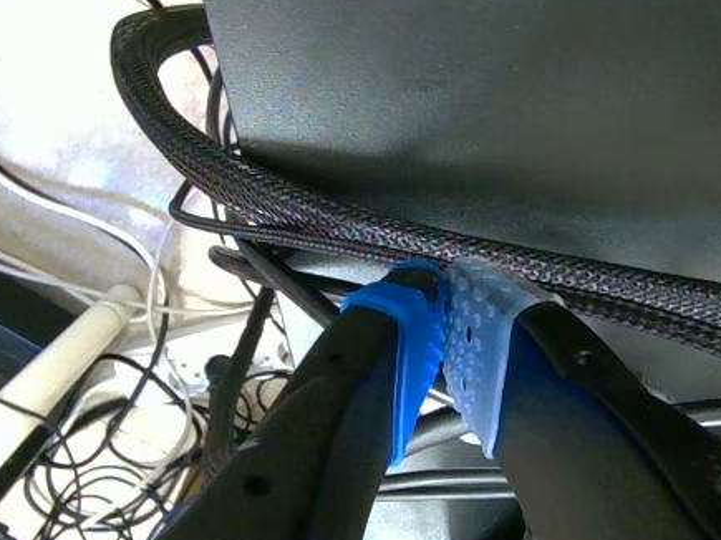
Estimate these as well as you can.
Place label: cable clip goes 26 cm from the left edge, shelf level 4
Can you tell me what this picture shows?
A gripper with one blue and one translucent fingertip is in front of a dark surface with a braided black cable across it, with more cables tangled at the left.
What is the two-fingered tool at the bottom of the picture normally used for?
Gripping and picking things up
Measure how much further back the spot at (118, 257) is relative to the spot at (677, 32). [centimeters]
about 86.7 cm
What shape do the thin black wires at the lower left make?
Loose, tangled loops
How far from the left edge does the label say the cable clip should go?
26 cm
